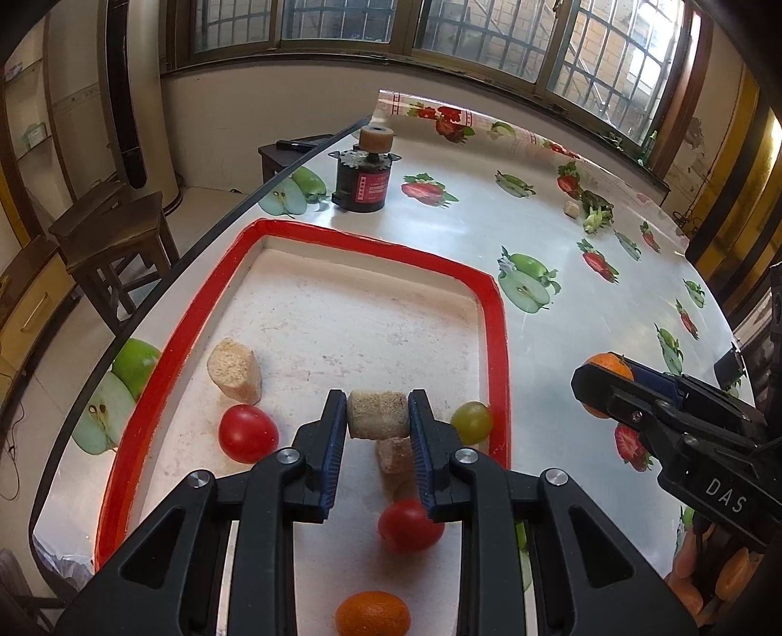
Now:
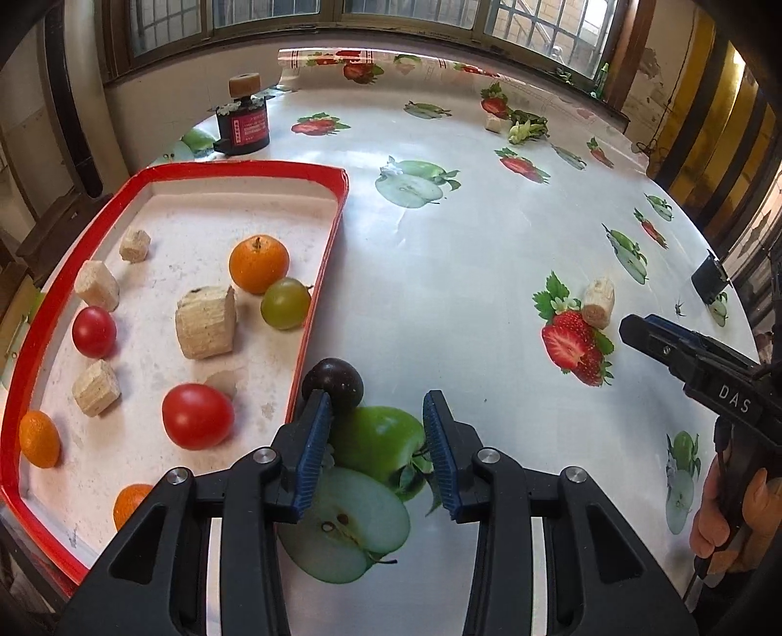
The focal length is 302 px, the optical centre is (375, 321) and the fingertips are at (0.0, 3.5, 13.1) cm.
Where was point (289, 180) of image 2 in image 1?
[437, 275]
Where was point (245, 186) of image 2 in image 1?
[386, 268]
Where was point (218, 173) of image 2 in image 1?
[359, 248]
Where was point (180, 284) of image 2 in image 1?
[344, 382]
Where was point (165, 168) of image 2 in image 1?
[291, 225]
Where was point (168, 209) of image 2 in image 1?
[296, 276]
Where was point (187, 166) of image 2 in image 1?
[321, 231]
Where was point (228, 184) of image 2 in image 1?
[368, 261]
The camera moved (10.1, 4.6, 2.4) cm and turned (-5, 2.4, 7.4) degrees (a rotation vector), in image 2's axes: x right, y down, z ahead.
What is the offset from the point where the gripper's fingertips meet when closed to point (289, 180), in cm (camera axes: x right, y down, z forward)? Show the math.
In image 1: (437, 275)
Lens distortion: too large to triangulate
Depth by eye ≈ 21.1 cm
Right of the camera ≈ -6.7 cm
Down from the camera ≈ -10.9 cm
Offset = (right, down, depth) − fingertips = (-6.7, -10.9, 21.1) − (0.0, 3.5, 13.1) = (-6.7, -14.4, 8.0) cm
Would closing now pinch that exact spot? no
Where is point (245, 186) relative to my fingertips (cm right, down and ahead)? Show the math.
In image 1: (386, 268)
Lens distortion: too large to triangulate
Depth by eye ≈ 21.1 cm
Right of the camera ≈ -10.6 cm
Down from the camera ≈ -10.9 cm
Offset = (right, down, depth) − fingertips = (-10.6, -10.9, 21.1) − (0.0, 3.5, 13.1) = (-10.6, -14.4, 8.0) cm
Would closing now pinch that exact spot? no
